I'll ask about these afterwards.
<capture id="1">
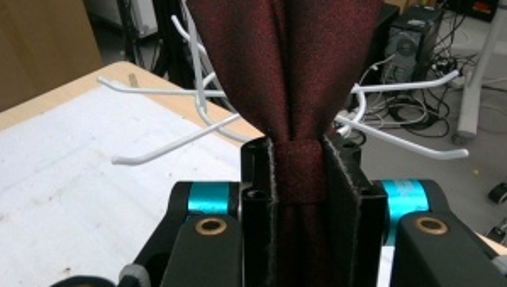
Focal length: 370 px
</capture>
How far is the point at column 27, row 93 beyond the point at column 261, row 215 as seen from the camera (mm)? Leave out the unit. 1819
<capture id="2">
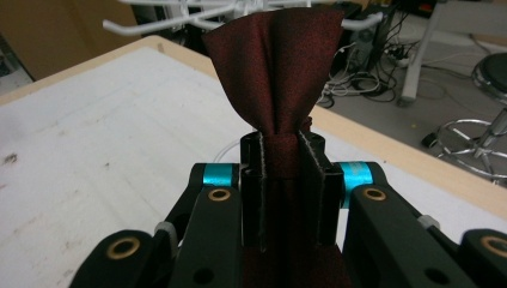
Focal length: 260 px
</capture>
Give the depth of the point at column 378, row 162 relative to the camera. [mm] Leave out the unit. 338
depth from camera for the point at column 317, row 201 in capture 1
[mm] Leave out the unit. 100
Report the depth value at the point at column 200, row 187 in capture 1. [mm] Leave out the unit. 91
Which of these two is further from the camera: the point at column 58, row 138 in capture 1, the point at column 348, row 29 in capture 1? point at column 58, row 138 in capture 1
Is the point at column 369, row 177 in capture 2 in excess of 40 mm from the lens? Yes.
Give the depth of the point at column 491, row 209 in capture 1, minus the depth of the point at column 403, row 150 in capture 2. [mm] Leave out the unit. 810
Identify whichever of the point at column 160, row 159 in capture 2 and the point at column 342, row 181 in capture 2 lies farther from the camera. point at column 160, row 159 in capture 2
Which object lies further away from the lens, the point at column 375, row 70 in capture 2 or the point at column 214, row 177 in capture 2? point at column 375, row 70 in capture 2
